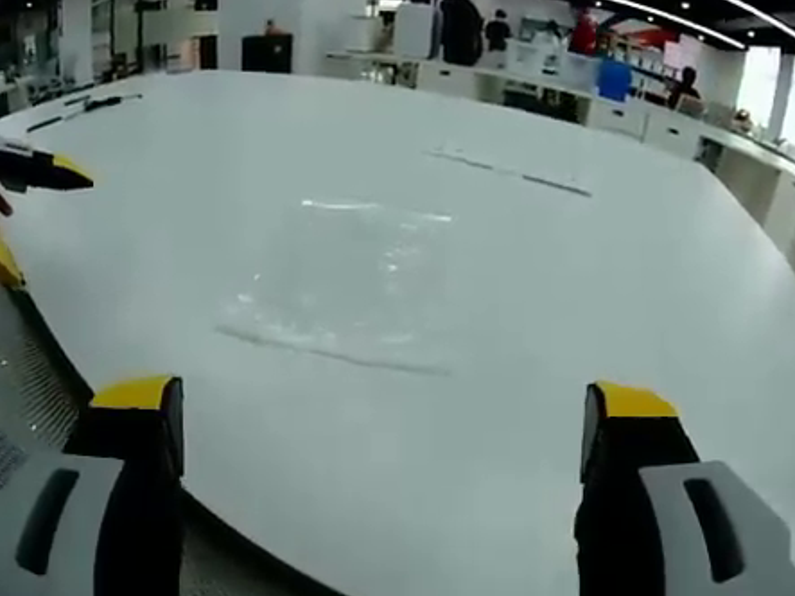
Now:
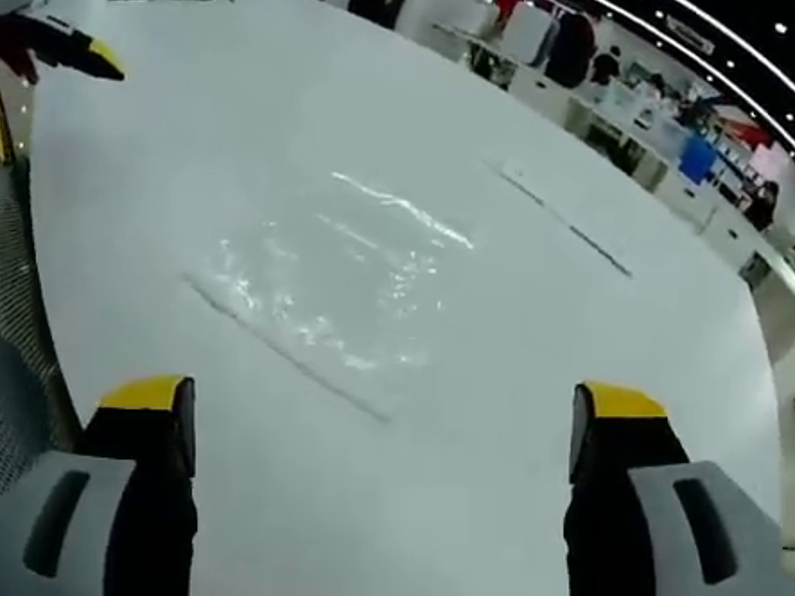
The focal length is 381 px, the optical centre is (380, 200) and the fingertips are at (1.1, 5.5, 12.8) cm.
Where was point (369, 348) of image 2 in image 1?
[398, 325]
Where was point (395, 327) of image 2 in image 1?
[412, 302]
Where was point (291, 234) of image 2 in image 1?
[289, 261]
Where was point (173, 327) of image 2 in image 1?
[225, 370]
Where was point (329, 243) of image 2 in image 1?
[325, 257]
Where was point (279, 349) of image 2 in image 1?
[325, 353]
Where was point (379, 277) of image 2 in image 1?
[380, 268]
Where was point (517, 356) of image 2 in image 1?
[525, 288]
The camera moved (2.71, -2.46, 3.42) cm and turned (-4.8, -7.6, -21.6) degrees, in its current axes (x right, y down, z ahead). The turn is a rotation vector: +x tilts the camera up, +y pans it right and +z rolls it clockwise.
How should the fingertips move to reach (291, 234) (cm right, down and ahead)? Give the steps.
Match in image 1: (289, 261)
Lens distortion: small
Corrected for the turn = (289, 261) rotated by (4.8, 7.6, 21.6) degrees = (331, 201)
Disparity in x = 331 - 291 = 40 px
Pixels from centre = 331 - 380 = -49 px
Depth = (focal length × move right - pixels from centre × move ahead) / disparity = (381 × 2.71 - (-49) × 3.42) / 40 = (1032.51 - (-167.58)) / 40 = 1200.09 / 40 = 30.0 cm
Right of the camera = (x - centre x) × depth / focal length = (291 - 380) × 30.0 / 381 = -7.0 cm
Down from the camera = (y - centre y) × depth / focal length = (234 - 200) × 30.0 / 381 = 2.7 cm
Offset = (right, down, depth) - fingertips = (-7.0, 2.7, 30.0) - (1.1, 5.5, 12.8) = (-8.1, -2.8, 17.2) cm
Is that point where the fingertips would close? no
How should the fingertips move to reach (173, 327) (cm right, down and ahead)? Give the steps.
Match in image 1: (225, 370)
Lens distortion: too large to triangulate
Depth by eye ≈ 20.1 cm
Right of the camera ≈ -12.8 cm
Down from the camera ≈ 7.8 cm
Offset = (right, down, depth) - fingertips = (-12.8, 7.8, 20.1) - (1.1, 5.5, 12.8) = (-13.9, 2.3, 7.3) cm
Is that point where the fingertips would close? no
